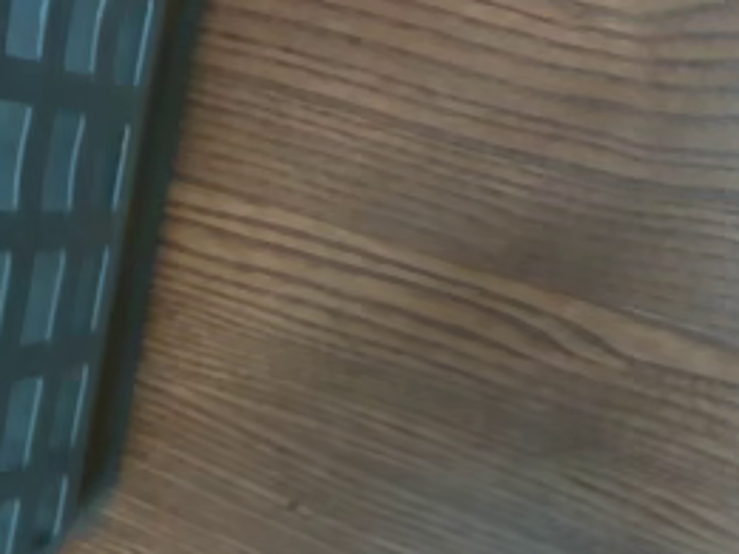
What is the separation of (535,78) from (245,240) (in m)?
0.11

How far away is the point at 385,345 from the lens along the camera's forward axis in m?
0.31

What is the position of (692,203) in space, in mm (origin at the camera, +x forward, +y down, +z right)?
(271, -23, 98)

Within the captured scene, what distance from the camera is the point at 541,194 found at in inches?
11.38

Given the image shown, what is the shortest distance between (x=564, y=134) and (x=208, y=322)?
139 millimetres

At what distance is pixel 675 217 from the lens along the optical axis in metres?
0.27

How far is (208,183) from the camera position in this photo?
0.33 m

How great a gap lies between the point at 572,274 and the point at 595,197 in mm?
25

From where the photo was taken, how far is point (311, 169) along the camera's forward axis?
12.53 inches

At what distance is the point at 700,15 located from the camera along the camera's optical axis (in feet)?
0.88

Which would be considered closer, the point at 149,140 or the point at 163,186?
the point at 149,140

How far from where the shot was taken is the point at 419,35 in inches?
11.91

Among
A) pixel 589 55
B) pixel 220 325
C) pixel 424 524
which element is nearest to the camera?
pixel 589 55

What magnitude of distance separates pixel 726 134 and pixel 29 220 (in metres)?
0.19

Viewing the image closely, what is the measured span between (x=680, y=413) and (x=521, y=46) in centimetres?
12.5

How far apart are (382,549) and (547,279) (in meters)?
0.11

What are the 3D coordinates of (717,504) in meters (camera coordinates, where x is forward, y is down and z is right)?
(0.271, 0.071, 0.108)

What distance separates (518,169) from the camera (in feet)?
0.96

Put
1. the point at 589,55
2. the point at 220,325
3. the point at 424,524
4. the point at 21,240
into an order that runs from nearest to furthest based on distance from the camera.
1. the point at 21,240
2. the point at 589,55
3. the point at 424,524
4. the point at 220,325

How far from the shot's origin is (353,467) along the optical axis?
31.7 cm

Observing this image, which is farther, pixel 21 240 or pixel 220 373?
pixel 220 373

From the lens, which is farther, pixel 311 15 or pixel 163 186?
pixel 163 186

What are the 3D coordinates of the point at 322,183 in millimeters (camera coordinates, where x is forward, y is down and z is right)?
(317, -31, -14)
